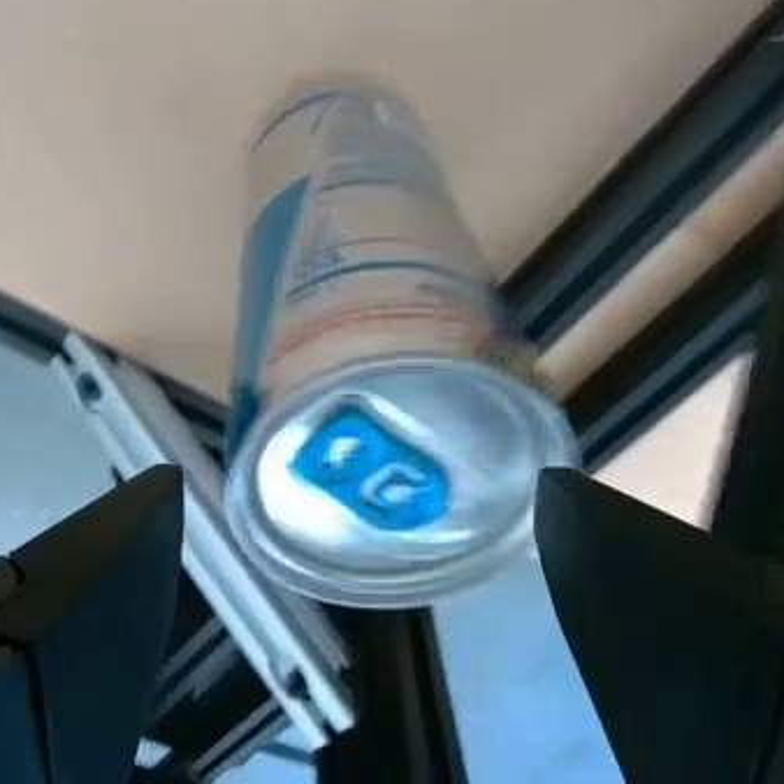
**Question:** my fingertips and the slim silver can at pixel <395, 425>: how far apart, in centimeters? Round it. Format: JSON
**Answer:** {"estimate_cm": 1}

